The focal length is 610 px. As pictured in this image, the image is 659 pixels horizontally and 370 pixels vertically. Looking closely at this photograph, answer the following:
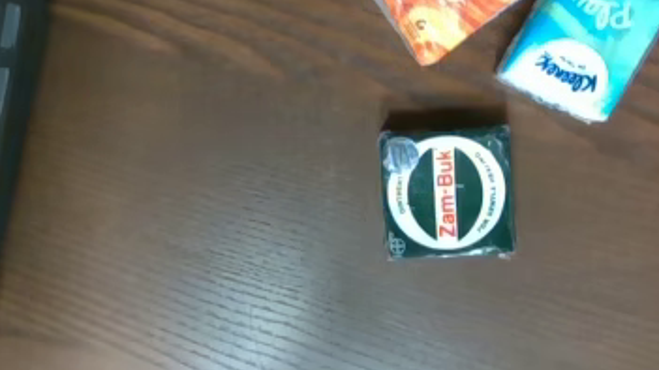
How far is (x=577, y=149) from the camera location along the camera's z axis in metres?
0.318

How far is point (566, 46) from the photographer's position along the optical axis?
0.284 m

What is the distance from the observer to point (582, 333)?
1.080 ft

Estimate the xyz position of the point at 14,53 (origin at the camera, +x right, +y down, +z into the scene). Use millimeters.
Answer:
(-156, -65, 290)

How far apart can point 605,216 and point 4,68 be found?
0.308m

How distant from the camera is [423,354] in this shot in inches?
13.30

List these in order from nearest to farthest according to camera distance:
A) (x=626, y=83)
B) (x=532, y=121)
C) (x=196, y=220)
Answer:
(x=626, y=83) < (x=532, y=121) < (x=196, y=220)

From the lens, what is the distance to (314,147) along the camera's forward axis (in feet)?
1.079

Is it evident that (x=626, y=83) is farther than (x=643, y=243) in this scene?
No

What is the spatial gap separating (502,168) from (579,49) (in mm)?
62

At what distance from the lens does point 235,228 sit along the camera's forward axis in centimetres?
33.8

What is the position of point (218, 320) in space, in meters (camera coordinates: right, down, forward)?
(-0.064, 0.078, 0.345)

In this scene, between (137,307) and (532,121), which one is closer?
(532,121)

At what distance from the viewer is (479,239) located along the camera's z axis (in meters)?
0.302

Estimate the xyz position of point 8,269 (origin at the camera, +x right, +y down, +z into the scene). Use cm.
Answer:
(-19.5, 5.1, 35.3)

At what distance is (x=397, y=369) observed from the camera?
34.0 centimetres

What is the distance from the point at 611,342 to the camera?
12.94 inches

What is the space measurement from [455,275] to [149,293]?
17.3 cm

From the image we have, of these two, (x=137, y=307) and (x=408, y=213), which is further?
(x=137, y=307)

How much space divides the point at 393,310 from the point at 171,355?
0.434 ft

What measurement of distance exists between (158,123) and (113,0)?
0.233 feet

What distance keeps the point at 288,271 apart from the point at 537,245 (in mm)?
132

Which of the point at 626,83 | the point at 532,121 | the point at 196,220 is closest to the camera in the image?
the point at 626,83
